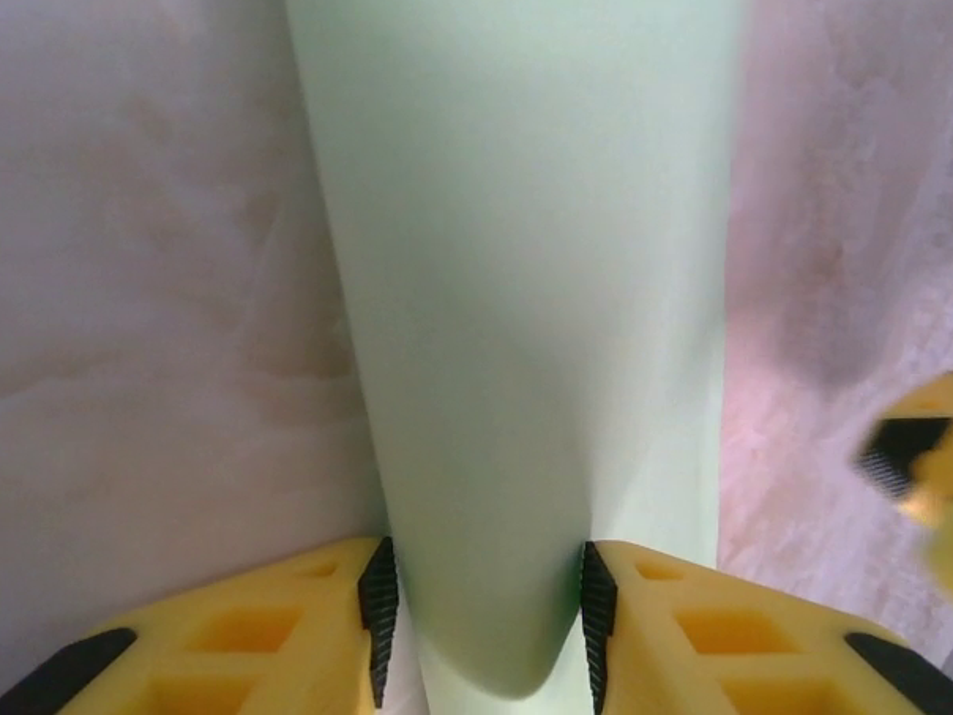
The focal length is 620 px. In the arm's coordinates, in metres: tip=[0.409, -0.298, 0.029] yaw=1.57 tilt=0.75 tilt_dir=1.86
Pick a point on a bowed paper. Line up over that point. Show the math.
Bowed paper: at (510, 273)
Where the gripper would land: (462, 550)
Offset right in the image ≈ 0.012 m
Offset up in the image ≈ 0.042 m
Image right, in the arm's axes = (cos(yaw), sin(yaw)) = (cos(1.57), sin(1.57)) = (0.001, 1.000)
Image up, in the arm's axes = (-sin(yaw), cos(yaw)) = (-1.000, 0.001)
Move = offset right × image right + offset up × image up = 0.012 × (0.001, 1.000) + 0.042 × (-1.000, 0.001) = (-0.042, 0.012) m
Target = tip + move = (0.409, -0.298) + (-0.042, 0.012) = (0.367, -0.286) m
Distance to move = √((-0.042)² + 0.012²) = 0.044 m
Lined up already (within 0.02 m)? 0.044 ≥ 0.02, so no
